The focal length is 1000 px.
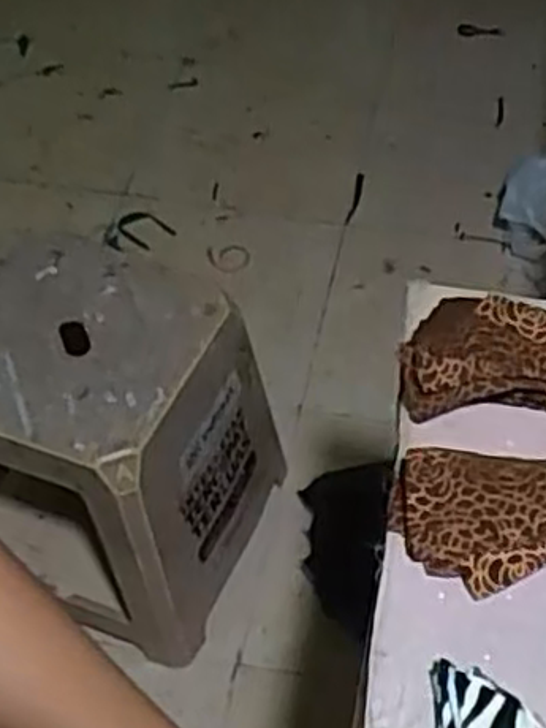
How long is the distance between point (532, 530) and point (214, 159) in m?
1.41

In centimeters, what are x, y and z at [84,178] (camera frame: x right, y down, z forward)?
(-32.4, -32.6, 180.1)

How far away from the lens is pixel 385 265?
1.62 m

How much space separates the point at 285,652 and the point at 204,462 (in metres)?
0.29

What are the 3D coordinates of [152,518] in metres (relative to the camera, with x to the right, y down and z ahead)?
(-0.122, 0.160, 1.059)

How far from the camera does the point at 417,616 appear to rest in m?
0.55

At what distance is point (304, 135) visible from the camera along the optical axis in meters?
1.80

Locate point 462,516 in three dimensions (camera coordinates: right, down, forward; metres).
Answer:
(0.108, 0.087, 0.559)

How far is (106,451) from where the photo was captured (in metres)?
1.01

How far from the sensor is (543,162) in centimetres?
156.7

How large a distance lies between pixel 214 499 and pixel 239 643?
0.673 ft

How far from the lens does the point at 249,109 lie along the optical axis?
183.8cm

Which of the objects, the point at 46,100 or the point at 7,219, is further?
the point at 46,100

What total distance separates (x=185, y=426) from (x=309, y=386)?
0.45 metres

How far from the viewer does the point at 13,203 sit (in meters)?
1.77

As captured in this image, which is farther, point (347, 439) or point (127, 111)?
point (127, 111)

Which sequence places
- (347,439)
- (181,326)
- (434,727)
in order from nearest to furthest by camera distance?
(434,727) → (181,326) → (347,439)

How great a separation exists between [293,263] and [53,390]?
25.95 inches

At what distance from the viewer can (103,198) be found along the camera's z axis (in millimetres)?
1775

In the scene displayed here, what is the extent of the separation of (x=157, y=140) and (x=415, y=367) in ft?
4.49

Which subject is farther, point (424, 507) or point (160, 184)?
point (160, 184)

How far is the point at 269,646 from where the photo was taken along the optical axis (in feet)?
4.18

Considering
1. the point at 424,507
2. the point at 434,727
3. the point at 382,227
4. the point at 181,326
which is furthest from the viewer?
the point at 382,227
